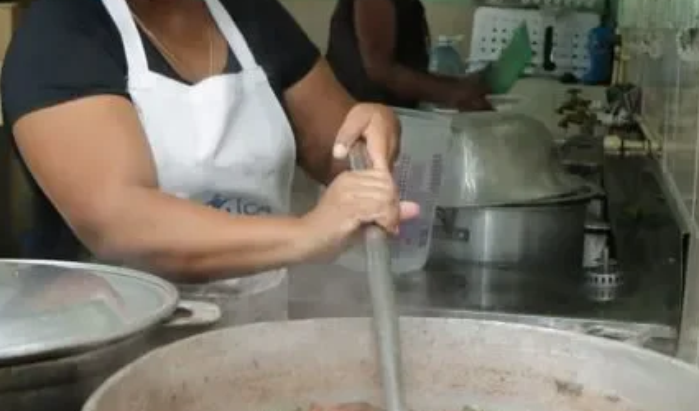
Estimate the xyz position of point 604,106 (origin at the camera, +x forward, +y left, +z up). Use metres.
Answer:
(3.59, -0.77, 0.30)

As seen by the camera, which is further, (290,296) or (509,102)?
(509,102)

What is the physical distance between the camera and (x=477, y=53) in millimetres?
4206

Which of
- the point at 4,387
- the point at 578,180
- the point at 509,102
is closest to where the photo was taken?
the point at 4,387

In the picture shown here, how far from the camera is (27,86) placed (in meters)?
1.48

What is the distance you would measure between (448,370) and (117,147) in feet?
1.85

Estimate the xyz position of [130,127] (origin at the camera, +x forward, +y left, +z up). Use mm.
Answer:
(1475, 277, 99)

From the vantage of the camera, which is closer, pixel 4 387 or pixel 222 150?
pixel 4 387

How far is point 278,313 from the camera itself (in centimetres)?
165

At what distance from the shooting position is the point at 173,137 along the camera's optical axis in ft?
5.22

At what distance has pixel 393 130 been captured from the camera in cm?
148

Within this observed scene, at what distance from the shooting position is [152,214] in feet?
4.55

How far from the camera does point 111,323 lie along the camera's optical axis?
0.89 meters

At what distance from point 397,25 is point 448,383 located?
223 cm

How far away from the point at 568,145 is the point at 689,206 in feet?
4.33

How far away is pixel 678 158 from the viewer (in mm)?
1867

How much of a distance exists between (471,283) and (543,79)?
2.37 metres

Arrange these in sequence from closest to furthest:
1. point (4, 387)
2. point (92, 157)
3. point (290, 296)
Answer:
point (4, 387), point (92, 157), point (290, 296)

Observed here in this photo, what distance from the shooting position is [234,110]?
5.42 ft

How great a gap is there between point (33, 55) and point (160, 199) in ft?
0.91

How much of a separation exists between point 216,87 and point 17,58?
0.28m

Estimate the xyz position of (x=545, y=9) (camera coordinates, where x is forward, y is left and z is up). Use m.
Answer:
(4.19, -0.70, 0.70)

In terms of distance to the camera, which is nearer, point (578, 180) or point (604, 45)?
point (578, 180)
